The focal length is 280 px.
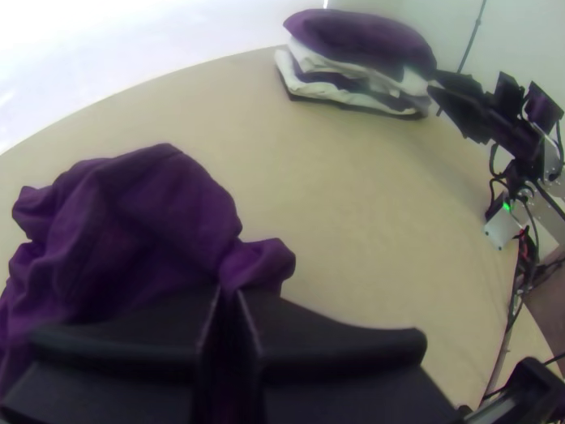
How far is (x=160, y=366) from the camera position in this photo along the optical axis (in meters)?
0.035

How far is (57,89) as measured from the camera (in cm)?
39.7

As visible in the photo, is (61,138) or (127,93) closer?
(61,138)

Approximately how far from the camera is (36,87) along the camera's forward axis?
1.156 ft

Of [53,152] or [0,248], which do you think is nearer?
[0,248]

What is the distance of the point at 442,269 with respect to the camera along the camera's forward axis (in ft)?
1.076

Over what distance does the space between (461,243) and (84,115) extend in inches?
25.75

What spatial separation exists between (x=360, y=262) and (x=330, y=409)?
0.286 m

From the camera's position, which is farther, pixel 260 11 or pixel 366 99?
pixel 260 11

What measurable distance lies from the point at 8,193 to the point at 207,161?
305mm

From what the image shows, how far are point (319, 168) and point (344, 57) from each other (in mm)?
225

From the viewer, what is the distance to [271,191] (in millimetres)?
344

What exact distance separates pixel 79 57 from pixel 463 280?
2.571ft

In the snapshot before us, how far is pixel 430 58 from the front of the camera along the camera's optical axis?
454mm

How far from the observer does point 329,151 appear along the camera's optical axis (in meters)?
0.420

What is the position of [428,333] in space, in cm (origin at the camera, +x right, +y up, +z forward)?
(17.4, -13.5, 26.9)

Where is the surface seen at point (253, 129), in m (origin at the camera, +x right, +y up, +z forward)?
(-0.042, 0.128, 0.417)

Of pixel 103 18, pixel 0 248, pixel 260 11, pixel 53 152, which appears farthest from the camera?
pixel 260 11

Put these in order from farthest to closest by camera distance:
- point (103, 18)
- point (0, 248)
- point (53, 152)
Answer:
point (103, 18)
point (53, 152)
point (0, 248)

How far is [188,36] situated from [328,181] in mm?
534

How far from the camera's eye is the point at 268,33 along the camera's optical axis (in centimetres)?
77.8

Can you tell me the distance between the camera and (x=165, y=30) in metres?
0.519

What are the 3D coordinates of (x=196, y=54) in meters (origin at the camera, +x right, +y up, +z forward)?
(-0.210, 0.423, 0.636)
